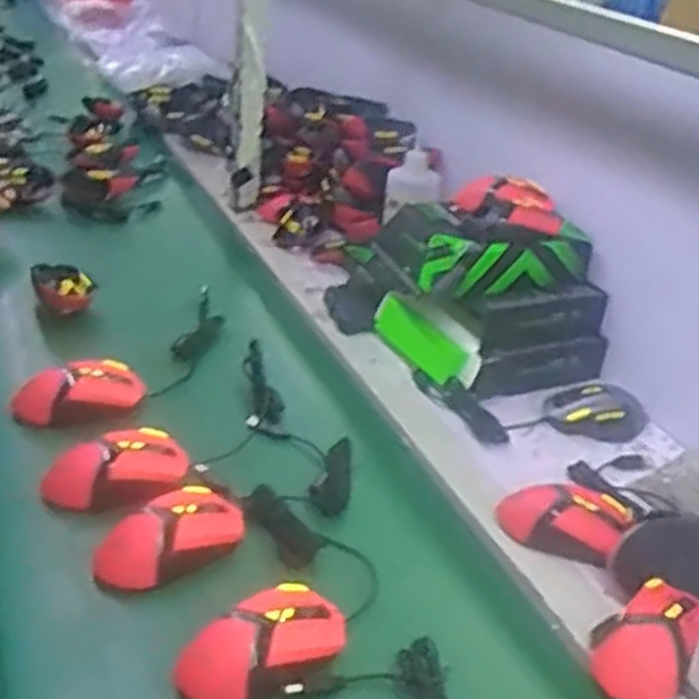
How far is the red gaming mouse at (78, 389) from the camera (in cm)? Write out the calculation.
Endpoints: (9, 403), (145, 385)
Actual span ≈ 13.7 cm
Span in the image = √((145 − 9)² + (403 − 385)²) = 137 px
Focal length ≈ 890 px
Depth = focal length × actual span ÷ span in the image = 890 × 13.7 ÷ 137 = 89.0 cm
